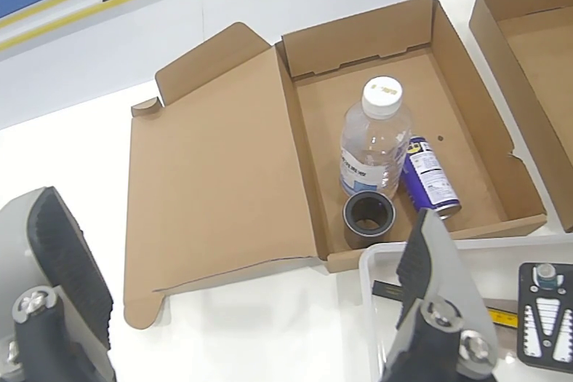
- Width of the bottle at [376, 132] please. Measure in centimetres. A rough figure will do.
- About 6 cm, judging by the image.
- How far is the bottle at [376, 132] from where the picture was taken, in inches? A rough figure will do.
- I'd estimate 12 in.
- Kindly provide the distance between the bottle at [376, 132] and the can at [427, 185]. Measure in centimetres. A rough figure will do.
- Just about 12 cm.
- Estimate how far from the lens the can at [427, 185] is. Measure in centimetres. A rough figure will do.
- 37 cm.
